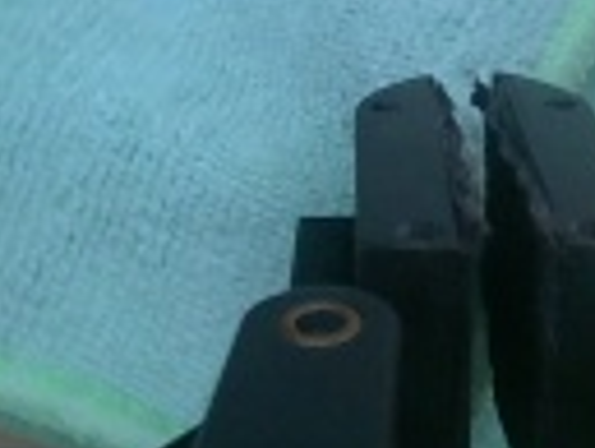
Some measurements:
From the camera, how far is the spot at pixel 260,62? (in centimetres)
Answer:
14.9 centimetres.
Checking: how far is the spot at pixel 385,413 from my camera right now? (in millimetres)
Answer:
64 millimetres.
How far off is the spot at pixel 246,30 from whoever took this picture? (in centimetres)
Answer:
15.2 centimetres.
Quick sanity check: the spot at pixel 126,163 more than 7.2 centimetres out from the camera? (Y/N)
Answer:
Y.
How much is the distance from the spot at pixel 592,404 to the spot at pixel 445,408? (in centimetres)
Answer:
1.1 centimetres.
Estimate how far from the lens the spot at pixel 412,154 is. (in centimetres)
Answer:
9.2 centimetres.
